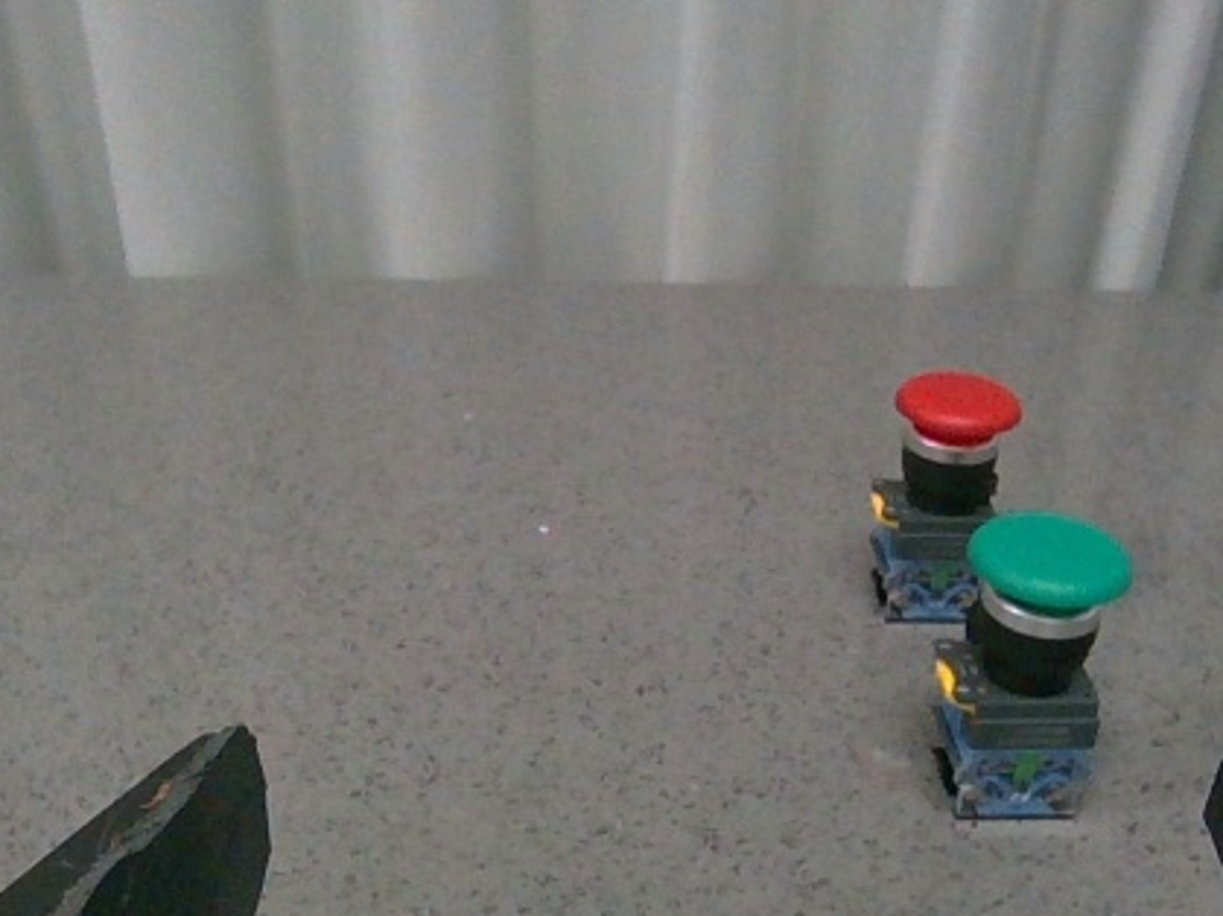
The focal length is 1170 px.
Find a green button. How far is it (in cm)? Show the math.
Pixel: (1055, 564)
Edge pixels: (973, 564), (1131, 564)
Apparent size = 1131 - 973 = 158 px
Actual size ~ 3.6 cm
Distance = focal length * actual size / apparent size = 1170 * 3.6 / 158 = 26.7 cm
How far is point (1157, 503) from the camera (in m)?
0.46
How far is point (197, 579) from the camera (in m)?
0.40
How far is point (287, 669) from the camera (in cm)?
35.6
